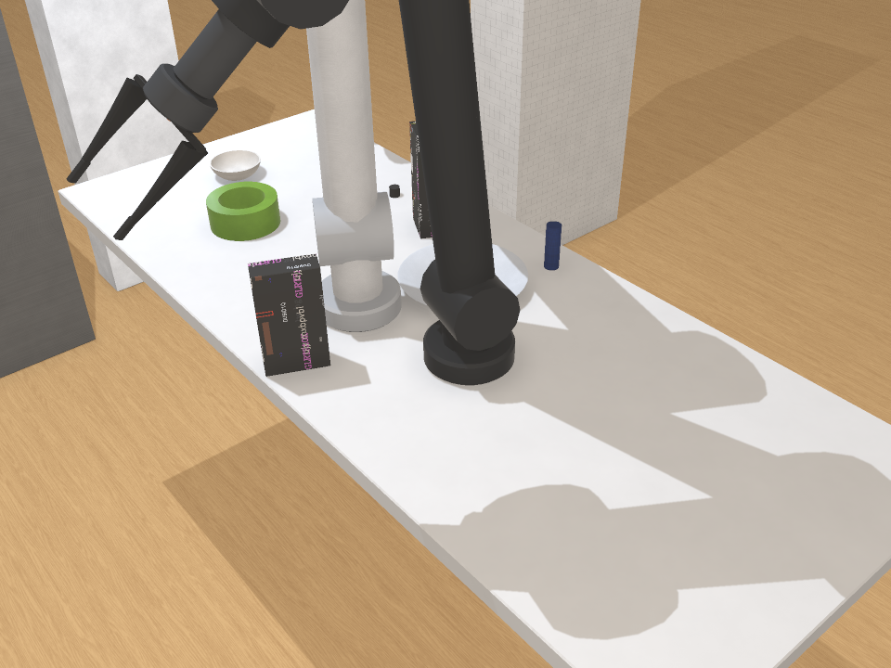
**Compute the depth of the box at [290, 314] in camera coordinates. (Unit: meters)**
1.20

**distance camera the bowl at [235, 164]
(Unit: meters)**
1.74

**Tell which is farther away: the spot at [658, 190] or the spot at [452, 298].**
spot at [658, 190]

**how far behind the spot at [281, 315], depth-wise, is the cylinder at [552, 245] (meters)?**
0.22

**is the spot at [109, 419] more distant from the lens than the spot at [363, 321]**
Yep

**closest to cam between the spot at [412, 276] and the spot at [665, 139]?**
spot at [412, 276]

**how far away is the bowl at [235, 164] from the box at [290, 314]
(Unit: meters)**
0.64

